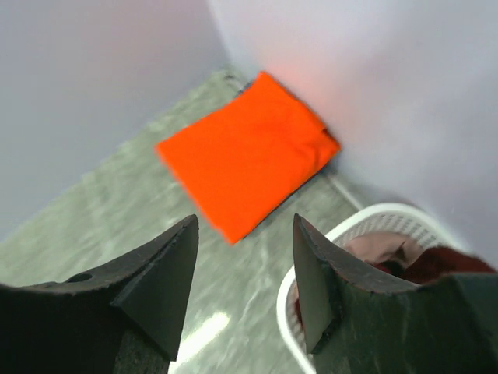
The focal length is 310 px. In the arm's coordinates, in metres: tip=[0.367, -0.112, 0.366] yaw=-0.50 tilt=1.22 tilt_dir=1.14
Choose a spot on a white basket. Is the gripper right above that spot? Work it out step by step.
White basket: at (401, 218)
Going straight down, the gripper lands at: (298, 270)
Error right in the picture: about 0.146 m
Error up in the picture: about 0.062 m
Picture right, in the arm's axes = (cos(yaw), sin(yaw)) = (cos(-0.50), sin(-0.50)) = (0.878, -0.479)
Picture up, in the arm's axes = (-sin(yaw), cos(yaw)) = (0.479, 0.878)
Move = error right * picture right + error up * picture up = 0.146 * (0.878, -0.479) + 0.062 * (0.479, 0.878) = (0.158, -0.015) m
New position = tip + move = (0.367, -0.112) + (0.158, -0.015) = (0.525, -0.127) m
Length of the move = sqrt(0.158^2 + (-0.015)^2) = 0.159 m
Lined up (within 0.02 m)? 0.159 >= 0.02, so no
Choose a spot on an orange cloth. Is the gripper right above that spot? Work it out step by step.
Orange cloth: at (239, 160)
Going straight down, the gripper lands at: (298, 270)
Error right in the picture: about -0.083 m
Error up in the picture: about 0.168 m
Picture right, in the arm's axes = (cos(yaw), sin(yaw)) = (cos(-0.50), sin(-0.50)) = (0.878, -0.479)
Picture up, in the arm's axes = (-sin(yaw), cos(yaw)) = (0.479, 0.878)
Move = error right * picture right + error up * picture up = -0.083 * (0.878, -0.479) + 0.168 * (0.479, 0.878) = (0.008, 0.187) m
New position = tip + move = (0.367, -0.112) + (0.008, 0.187) = (0.375, 0.075) m
Length of the move = sqrt(0.008^2 + 0.187^2) = 0.187 m
Lined up (within 0.02 m)? 0.187 >= 0.02, so no
